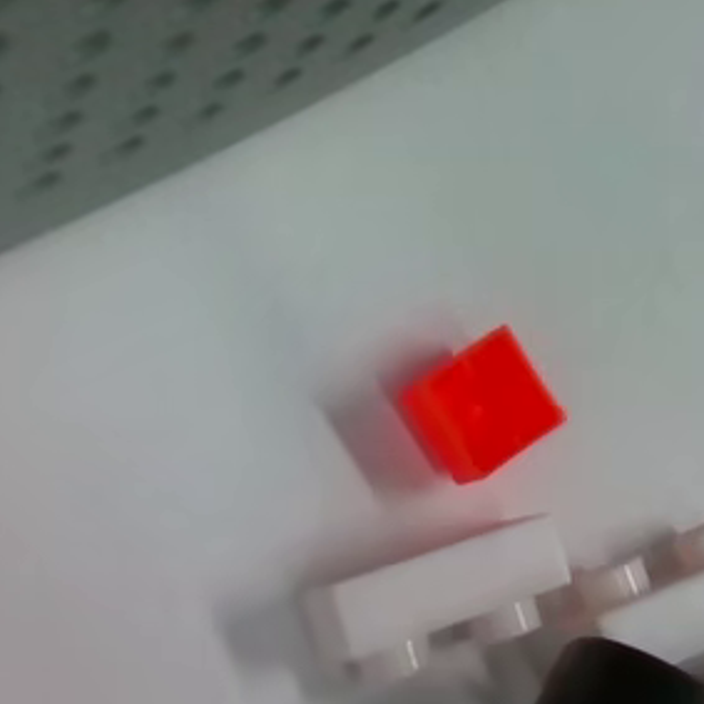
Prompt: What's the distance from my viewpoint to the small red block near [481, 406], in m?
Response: 0.206m.

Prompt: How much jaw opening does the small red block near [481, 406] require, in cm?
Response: 1.9cm.

